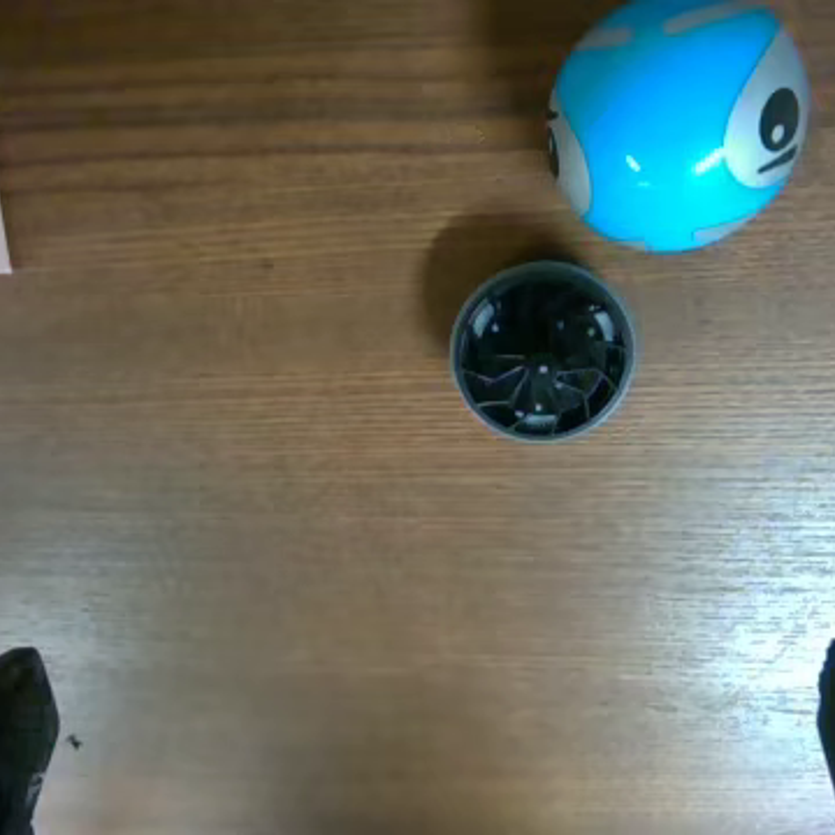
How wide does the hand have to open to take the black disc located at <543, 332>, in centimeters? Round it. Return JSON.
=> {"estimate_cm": 5}
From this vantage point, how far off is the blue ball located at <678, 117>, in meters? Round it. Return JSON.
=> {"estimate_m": 0.16}
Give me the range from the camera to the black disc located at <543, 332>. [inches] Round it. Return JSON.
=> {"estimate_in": 8}
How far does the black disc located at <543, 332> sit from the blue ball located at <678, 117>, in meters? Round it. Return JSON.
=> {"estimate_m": 0.07}
